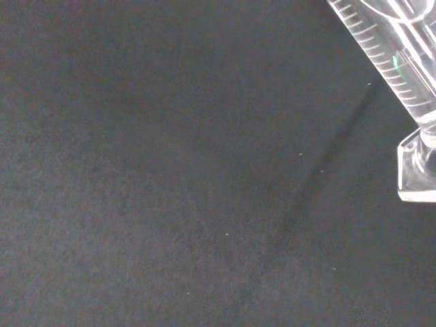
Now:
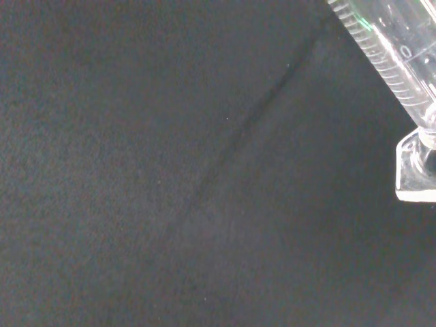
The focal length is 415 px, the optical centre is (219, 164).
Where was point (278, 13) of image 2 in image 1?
[346, 29]
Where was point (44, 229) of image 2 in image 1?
[104, 295]
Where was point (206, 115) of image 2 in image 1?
[273, 152]
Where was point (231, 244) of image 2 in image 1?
[324, 311]
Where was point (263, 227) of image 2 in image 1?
[364, 288]
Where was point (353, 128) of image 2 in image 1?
out of view
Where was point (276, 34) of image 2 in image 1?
[348, 51]
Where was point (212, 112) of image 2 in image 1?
[281, 147]
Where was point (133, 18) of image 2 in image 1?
[184, 56]
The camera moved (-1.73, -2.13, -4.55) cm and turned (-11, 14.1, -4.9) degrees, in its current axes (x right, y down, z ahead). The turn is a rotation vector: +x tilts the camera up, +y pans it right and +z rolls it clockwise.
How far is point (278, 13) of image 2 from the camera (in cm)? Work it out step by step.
Match in image 1: (346, 29)
Lens distortion: small
Without the rotation = (346, 29) rotated by (11, -14.1, 4.9) degrees = (260, -49)
Shift in y = -49 - 13 = -62 px
Pixels from centre = -49 - 164 = -213 px
Depth = (focal length * move down - pixels from centre * move ahead) / shift = (415 * (-2.13) - (-213) * (-4.55)) / (-62) = (-883.95 - 969.15) / (-62) = -1853.1 / (-62) = 29.9 cm
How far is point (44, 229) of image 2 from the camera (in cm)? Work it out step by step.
Match in image 1: (104, 295)
Lens distortion: small
Without the rotation = (104, 295) rotated by (11, -14.1, 4.9) degrees = (-18, 205)
Shift in x = -18 - 44 = -62 px
Pixels from centre = -18 - 219 = -237 px
Depth = (focal length * move right - pixels from centre * move ahead) / shift = (415 * (-1.73) - (-237) * (-4.55)) / (-62) = (-717.95 - 1078.35) / (-62) = -1796.3 / (-62) = 29.0 cm
